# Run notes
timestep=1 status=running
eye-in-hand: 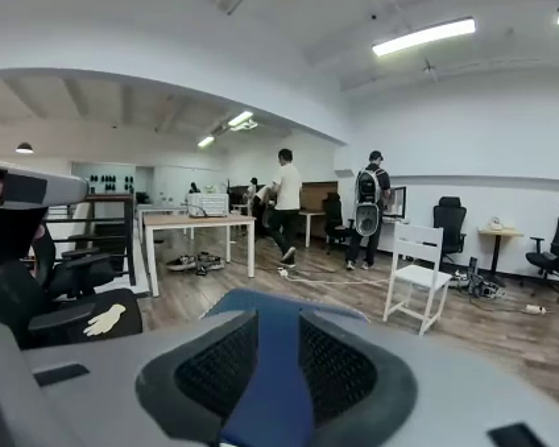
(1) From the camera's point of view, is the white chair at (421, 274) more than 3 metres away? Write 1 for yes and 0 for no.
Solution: 0
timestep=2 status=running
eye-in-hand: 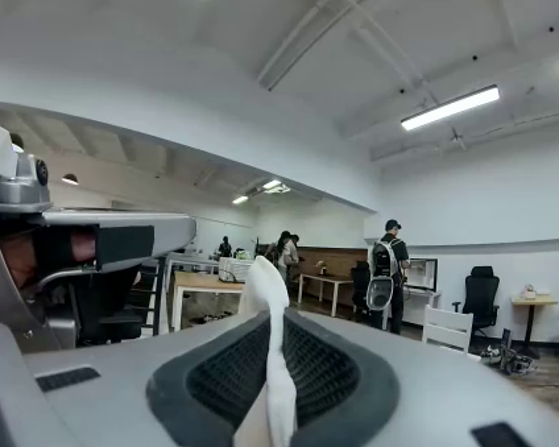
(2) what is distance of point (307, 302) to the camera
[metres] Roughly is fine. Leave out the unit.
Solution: 4.3
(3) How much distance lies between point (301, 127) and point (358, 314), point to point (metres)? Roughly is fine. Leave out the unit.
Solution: 3.5
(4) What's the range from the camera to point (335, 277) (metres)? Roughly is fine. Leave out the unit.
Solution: 3.9
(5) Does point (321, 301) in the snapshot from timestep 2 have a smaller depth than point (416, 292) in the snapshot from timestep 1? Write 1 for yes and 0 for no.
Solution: 0
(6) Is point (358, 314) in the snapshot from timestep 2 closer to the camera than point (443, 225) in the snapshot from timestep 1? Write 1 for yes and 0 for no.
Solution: 0
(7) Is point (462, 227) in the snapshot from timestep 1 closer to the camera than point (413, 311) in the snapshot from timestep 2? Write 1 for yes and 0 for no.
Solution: 1
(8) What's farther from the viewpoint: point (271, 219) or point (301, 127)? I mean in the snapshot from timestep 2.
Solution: point (271, 219)
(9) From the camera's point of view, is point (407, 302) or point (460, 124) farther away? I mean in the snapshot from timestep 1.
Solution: point (460, 124)
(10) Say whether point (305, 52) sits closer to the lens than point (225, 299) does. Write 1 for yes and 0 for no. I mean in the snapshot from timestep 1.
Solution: 0
